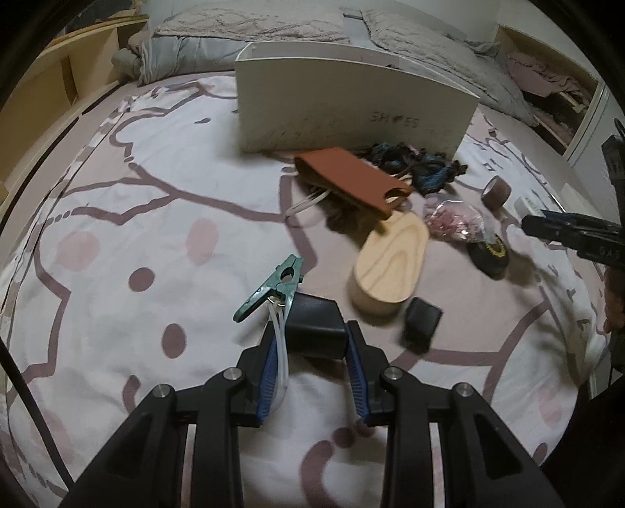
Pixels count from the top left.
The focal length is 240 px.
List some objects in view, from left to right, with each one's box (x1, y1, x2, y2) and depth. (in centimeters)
- white cardboard box: [235, 41, 478, 157]; 20.1 cm
- brown leather piece: [295, 147, 412, 220]; 18.8 cm
- wooden oval block: [353, 211, 429, 314]; 15.2 cm
- clear plastic bag: [423, 195, 493, 243]; 19.0 cm
- brown tape roll: [481, 176, 511, 211]; 21.4 cm

